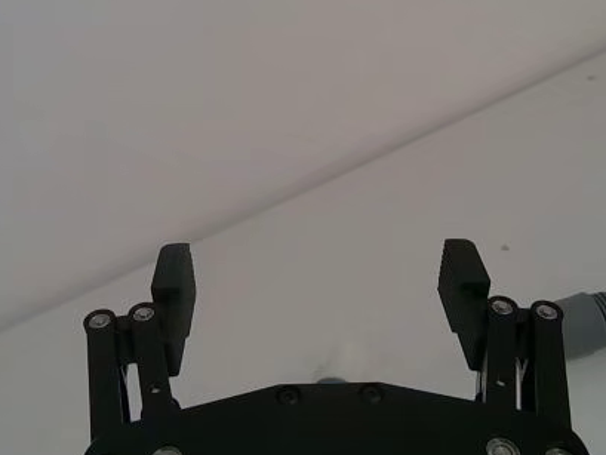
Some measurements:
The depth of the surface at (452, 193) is 0.409 m.
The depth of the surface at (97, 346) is 0.131 m.
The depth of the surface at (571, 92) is 0.520 m.
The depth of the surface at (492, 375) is 0.125 m.
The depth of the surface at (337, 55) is 0.419 m.
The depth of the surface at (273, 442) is 0.099 m.
